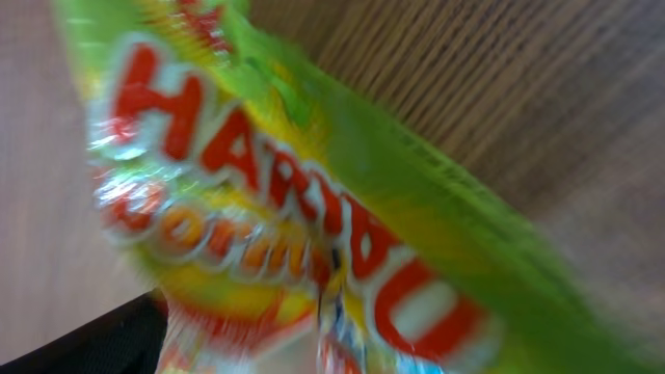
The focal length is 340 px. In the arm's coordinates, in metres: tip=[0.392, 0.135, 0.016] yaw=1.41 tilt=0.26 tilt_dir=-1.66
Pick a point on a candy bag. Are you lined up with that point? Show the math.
Candy bag: at (260, 172)
Spot straight below the gripper: (344, 266)
Offset right in the image ≈ -0.029 m
Offset up in the image ≈ 0.029 m
Image right, in the arm's axes = (cos(yaw), sin(yaw)) = (cos(1.41), sin(1.41)) = (0.160, 0.987)
Image up, in the arm's axes = (-sin(yaw), cos(yaw)) = (-0.987, 0.160)
Move = offset right × image right + offset up × image up = -0.029 × (0.160, 0.987) + 0.029 × (-0.987, 0.160) = (-0.033, -0.024) m
New position = tip + move = (0.392, 0.135) + (-0.033, -0.024) = (0.359, 0.111) m
Length of the move = √((-0.033)² + (-0.024)²) = 0.041 m
Lined up (within 0.02 m)? 0.041 ≥ 0.02, so no
